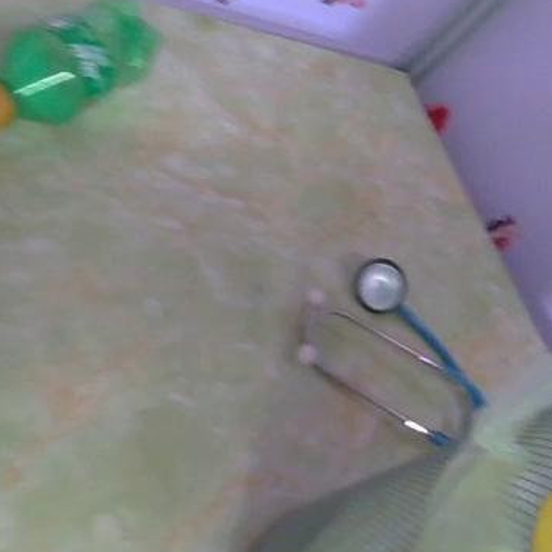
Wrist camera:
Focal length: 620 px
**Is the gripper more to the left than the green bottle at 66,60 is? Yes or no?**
No.

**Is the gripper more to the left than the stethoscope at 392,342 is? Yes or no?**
Yes.

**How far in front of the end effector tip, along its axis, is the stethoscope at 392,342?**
Approx. 0.354 meters.

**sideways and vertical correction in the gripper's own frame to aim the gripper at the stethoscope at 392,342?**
Right 0.131 meters, then down 0.210 meters.

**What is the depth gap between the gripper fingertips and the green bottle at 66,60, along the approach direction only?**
Approx. 0.328 meters.

